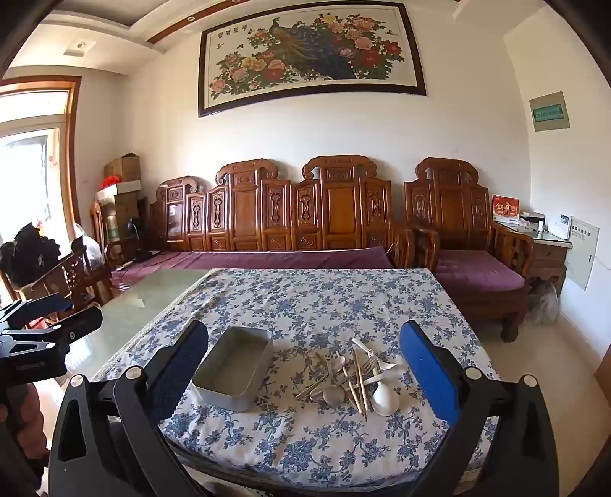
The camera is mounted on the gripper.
Q: camera to point (479, 174) longer than camera to point (354, 358)?
A: Yes.
Q: camera to point (327, 300) longer than camera to point (252, 392)?
A: Yes.
Q: camera to point (426, 247) longer than camera to point (279, 221)?
A: No.
Q: How far from the camera would you say point (443, 155) is? Use meters.
A: 1.378 m.
